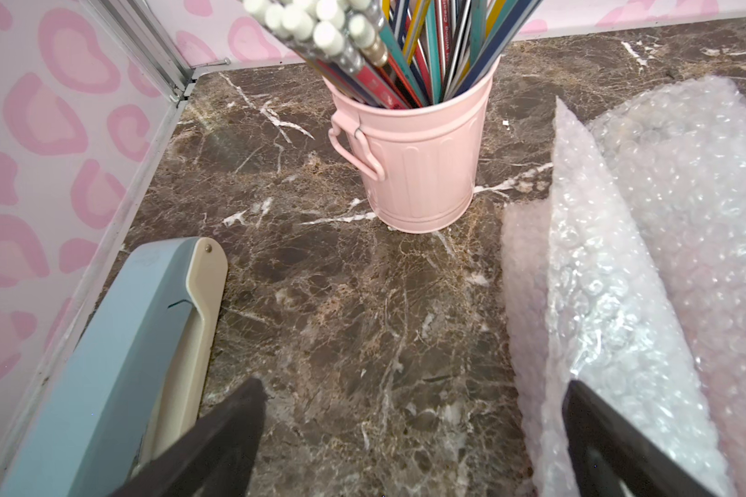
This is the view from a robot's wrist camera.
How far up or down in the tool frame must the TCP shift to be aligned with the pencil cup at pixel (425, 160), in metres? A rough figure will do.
Up by 0.04m.

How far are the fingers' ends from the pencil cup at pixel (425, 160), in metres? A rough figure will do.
0.11m.

